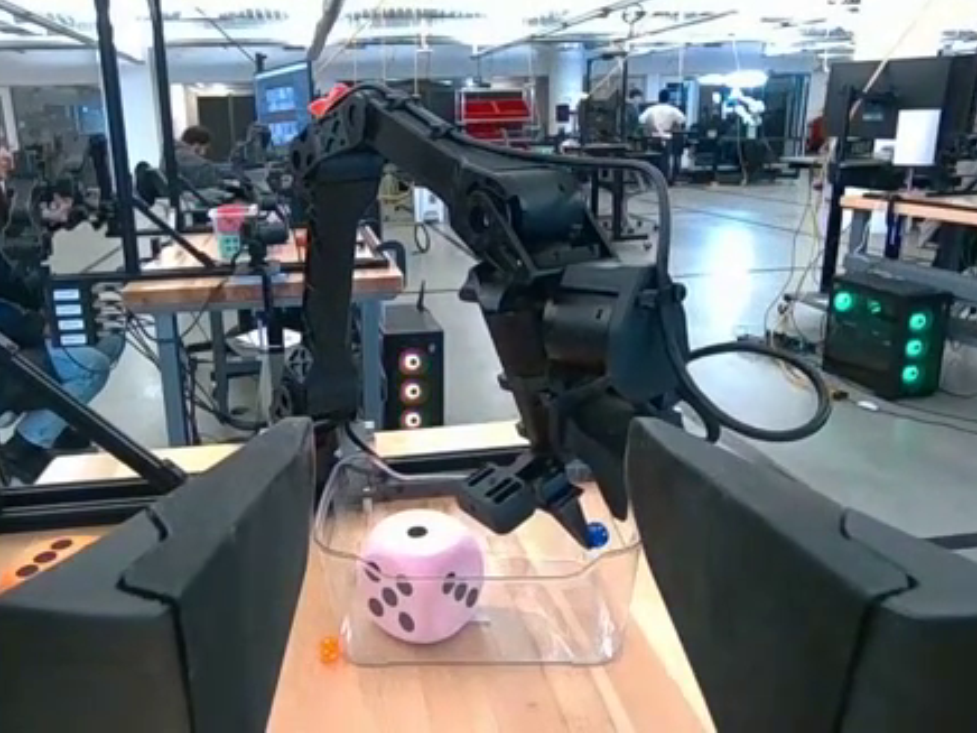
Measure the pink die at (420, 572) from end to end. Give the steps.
Physical span ≈ 10.4 cm
Edges: (408, 642), (431, 511)
Span in the image = √((431 − 408)² + (642 − 511)²) = 133 px
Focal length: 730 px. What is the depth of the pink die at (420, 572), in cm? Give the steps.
Depth = focal length × physical span / span in the image = 730 × 10.4 / 133 = 57.1 cm
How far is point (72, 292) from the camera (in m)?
2.04
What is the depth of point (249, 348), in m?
3.14
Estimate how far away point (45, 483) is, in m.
0.84
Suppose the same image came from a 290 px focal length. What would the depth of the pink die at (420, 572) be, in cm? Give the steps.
Depth = focal length × physical span / span in the image = 290 × 10.4 / 133 = 22.7 cm
